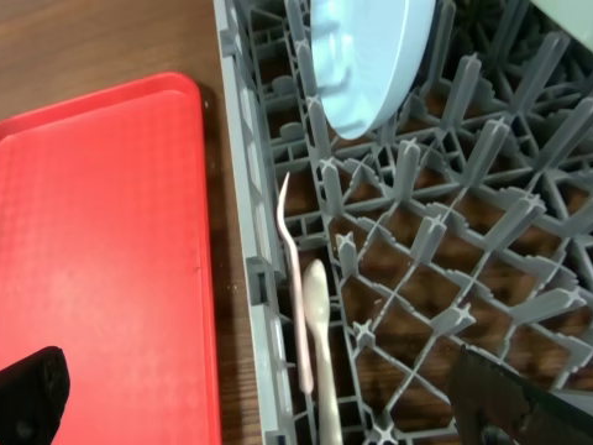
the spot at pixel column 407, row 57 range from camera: 21 cm
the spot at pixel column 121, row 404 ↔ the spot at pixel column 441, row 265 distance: 28 cm
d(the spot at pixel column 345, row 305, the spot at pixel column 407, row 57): 18 cm
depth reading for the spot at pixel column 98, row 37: 48 cm
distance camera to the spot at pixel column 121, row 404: 32 cm
